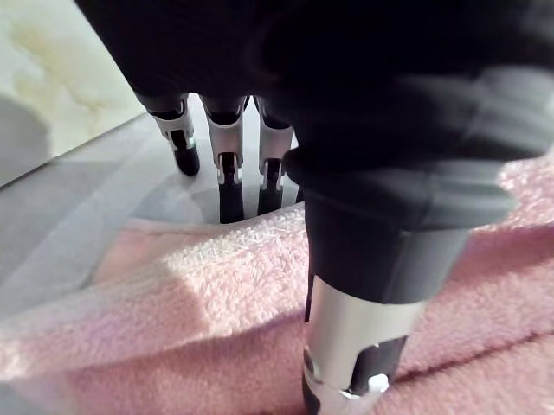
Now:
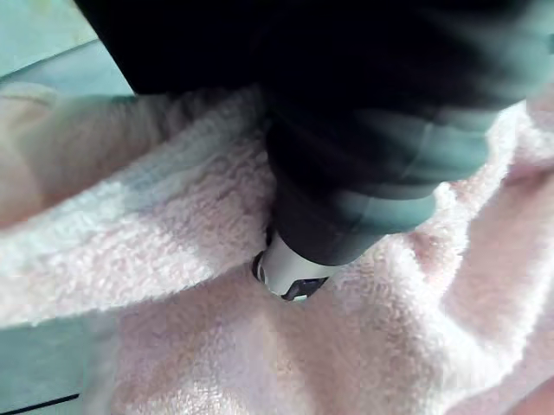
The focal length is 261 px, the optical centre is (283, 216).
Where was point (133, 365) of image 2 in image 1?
out of view
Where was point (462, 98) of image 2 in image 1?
on the gripper
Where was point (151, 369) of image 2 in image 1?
out of view
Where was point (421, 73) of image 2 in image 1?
on the gripper
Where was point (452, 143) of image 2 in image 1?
moved
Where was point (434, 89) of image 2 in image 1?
on the gripper
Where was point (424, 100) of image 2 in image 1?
on the gripper
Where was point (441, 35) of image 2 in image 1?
on the gripper
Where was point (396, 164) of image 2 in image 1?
on the gripper
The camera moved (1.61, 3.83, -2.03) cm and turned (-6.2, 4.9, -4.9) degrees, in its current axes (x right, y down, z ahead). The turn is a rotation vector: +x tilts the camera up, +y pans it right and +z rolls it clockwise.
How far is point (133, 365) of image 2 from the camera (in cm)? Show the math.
In image 1: out of view, so can't triangulate
Depth: about 10.5 cm
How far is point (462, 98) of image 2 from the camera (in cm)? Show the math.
In image 1: it moves with the camera, so can't triangulate
Depth: about 5.6 cm
